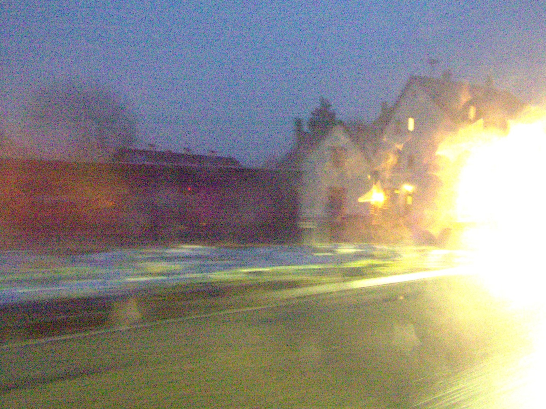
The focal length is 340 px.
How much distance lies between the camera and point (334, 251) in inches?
424

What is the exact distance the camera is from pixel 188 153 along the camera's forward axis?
134 feet

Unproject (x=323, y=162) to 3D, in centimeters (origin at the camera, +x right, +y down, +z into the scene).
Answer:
(401, -322, 2628)

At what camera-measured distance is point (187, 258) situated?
938 centimetres

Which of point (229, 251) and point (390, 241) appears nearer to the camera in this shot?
point (229, 251)

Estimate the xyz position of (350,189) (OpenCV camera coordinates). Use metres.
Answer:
(6.36, -1.19, 26.93)

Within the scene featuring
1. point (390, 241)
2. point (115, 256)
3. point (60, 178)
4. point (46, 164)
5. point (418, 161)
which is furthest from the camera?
point (418, 161)

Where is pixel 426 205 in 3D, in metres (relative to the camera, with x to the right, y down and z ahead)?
(15.25, 0.10, 32.37)

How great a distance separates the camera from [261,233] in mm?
25703

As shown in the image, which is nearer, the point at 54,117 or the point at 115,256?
the point at 115,256

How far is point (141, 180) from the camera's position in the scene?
23.8 metres

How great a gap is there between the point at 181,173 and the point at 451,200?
2332 cm

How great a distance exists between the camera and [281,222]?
25.2m

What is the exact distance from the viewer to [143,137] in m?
32.8

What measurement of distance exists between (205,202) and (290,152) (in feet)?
36.8

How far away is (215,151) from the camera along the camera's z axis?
43.1 m

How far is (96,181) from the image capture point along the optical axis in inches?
913

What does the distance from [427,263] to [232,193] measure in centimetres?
1865

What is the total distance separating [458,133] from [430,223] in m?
8.16

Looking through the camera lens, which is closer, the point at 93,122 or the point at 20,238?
the point at 20,238

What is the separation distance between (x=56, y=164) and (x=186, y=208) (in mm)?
9064

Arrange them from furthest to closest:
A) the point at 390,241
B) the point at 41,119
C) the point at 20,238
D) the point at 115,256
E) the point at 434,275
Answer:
the point at 41,119 → the point at 20,238 → the point at 390,241 → the point at 115,256 → the point at 434,275

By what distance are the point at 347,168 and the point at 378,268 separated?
20292mm
